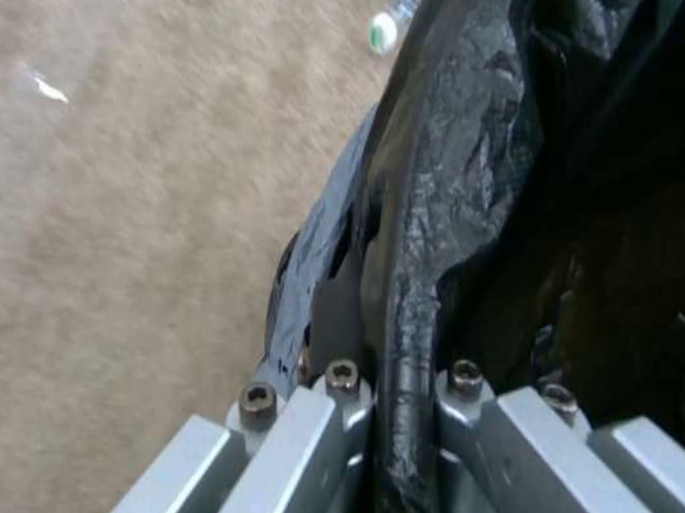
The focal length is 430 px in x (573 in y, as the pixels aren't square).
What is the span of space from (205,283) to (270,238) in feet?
0.23

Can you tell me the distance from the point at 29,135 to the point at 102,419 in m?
0.21

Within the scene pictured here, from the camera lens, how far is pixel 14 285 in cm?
31.7

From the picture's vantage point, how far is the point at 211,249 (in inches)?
14.88

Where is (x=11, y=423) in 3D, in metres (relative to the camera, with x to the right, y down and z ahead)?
(-0.229, 0.087, 0.283)

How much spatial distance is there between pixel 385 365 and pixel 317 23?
1.656 feet

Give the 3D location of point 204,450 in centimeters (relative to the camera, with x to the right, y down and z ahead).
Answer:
(-2.5, 2.6, 7.5)

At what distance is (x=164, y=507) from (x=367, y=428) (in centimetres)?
4.3

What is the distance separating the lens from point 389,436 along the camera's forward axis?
0.289 ft

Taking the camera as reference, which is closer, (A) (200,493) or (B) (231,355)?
(A) (200,493)

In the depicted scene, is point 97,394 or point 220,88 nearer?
point 97,394

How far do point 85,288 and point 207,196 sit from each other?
11.9cm

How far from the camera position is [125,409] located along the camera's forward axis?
30.8 centimetres

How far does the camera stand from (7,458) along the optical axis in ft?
0.90

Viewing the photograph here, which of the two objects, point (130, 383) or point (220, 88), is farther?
point (220, 88)

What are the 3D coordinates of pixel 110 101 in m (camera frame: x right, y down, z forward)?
(-0.224, -0.112, 0.405)

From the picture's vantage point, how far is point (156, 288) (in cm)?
35.0

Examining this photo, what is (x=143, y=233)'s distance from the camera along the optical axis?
0.36 m

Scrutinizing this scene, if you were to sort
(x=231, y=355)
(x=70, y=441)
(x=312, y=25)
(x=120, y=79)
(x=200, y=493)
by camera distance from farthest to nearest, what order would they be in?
(x=312, y=25), (x=120, y=79), (x=231, y=355), (x=70, y=441), (x=200, y=493)

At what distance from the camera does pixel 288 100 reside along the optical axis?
47.3cm

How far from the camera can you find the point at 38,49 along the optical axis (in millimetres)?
403

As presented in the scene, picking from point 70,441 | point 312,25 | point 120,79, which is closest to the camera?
point 70,441

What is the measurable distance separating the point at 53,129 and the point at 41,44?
8.0 centimetres
